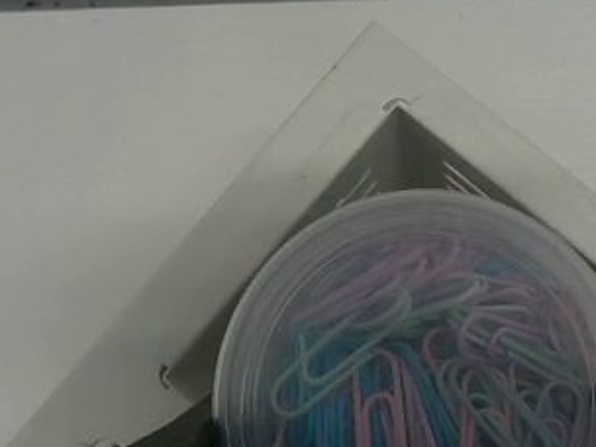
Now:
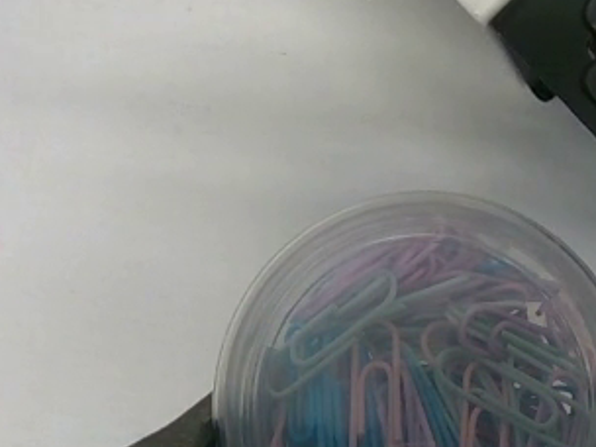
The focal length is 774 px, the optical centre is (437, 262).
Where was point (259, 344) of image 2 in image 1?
moved
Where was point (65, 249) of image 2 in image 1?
out of view
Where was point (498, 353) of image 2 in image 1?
moved
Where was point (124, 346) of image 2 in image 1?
out of view
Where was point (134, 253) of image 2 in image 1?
out of view
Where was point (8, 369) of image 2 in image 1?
out of view
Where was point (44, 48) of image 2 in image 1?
out of view
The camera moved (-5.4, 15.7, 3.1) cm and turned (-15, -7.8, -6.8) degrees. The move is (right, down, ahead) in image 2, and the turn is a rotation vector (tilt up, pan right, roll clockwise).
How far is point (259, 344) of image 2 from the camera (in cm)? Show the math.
Same point in image 1: it moved, so can't triangulate
Depth: about 11.2 cm
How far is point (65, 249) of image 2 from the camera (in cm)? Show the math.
Same point in image 1: out of view, so can't triangulate
Depth: about 31.4 cm
